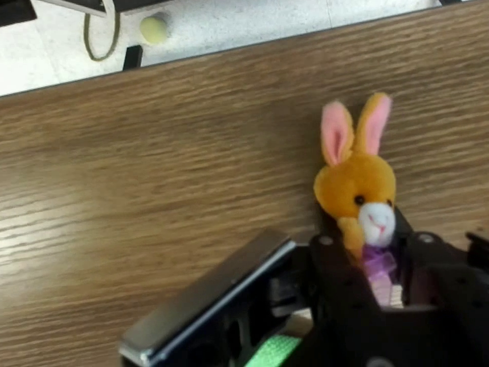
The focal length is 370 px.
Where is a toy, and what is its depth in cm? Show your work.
Location: (355, 179)
Opposite edges: (317, 198), (394, 198)
Apparent span = 394 - 317 = 77 px
Real span ~ 3.0 cm
Distance from the camera = focal length * real span / apparent span = 370 * 3.0 / 77 = 14.4 cm
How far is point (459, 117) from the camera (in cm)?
15.5
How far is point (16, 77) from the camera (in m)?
0.818
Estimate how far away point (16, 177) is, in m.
0.159
